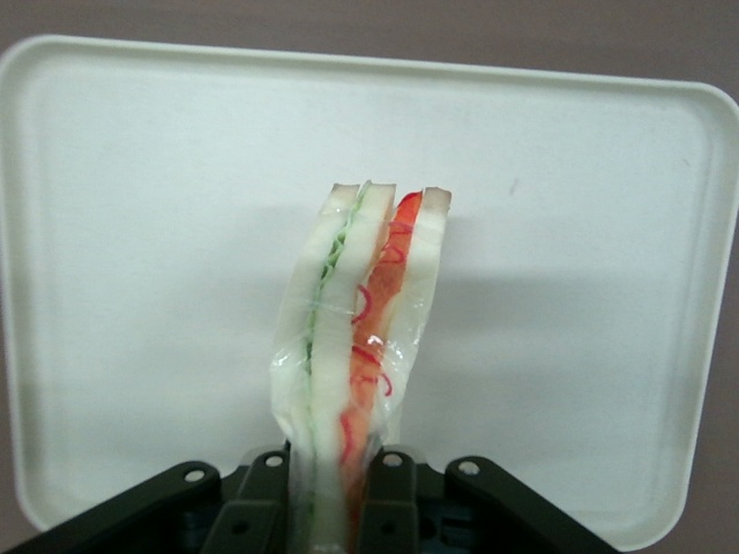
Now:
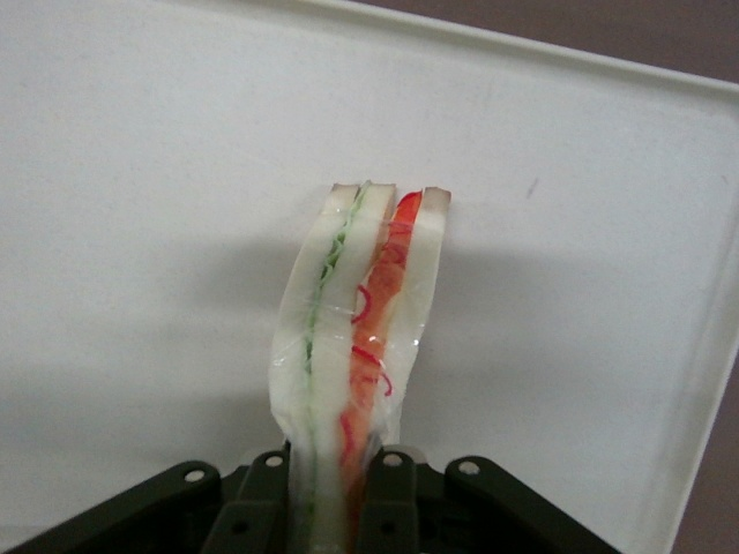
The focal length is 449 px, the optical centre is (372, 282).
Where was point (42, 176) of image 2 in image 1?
[122, 215]
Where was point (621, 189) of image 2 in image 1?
[593, 180]
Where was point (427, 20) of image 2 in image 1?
[410, 61]
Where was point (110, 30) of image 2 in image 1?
[167, 100]
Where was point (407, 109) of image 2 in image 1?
[400, 133]
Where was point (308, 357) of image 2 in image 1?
moved
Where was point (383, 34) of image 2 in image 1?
[376, 76]
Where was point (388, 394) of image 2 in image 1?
moved
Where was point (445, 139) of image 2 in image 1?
[434, 153]
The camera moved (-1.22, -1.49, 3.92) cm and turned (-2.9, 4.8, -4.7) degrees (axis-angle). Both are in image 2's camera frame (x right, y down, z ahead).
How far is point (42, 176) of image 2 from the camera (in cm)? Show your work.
Match in image 1: (122, 215)
Lens distortion: small
With the camera's turn undone = (122, 215) rotated by (2.9, -4.8, 4.7) degrees = (75, 164)
Parallax in x = 75 − 42 = 33 px
Pixels from centre = 75 − 372 = -297 px
Depth = (focal length × move right − pixels from centre × move ahead) / parallax = (449 × (-1.22) − (-297) × 3.92) / 33 = (-547.78 − (-1164.24)) / 33 = 616.46 / 33 = 18.7 cm
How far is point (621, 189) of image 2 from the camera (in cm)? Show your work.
Match in image 1: (593, 180)
Lens distortion: small
With the camera's turn undone = (593, 180) rotated by (2.9, -4.8, 4.7) degrees = (558, 177)
Parallax in x = 558 − 621 = -63 px
Pixels from centre = 558 − 372 = 186 px
Depth = (focal length × move right − pixels from centre × move ahead) / parallax = (449 × (-1.22) − 186 × 3.92) / (-63) = (-547.78 − 729.12) / (-63) = -1276.9 / (-63) = 20.3 cm
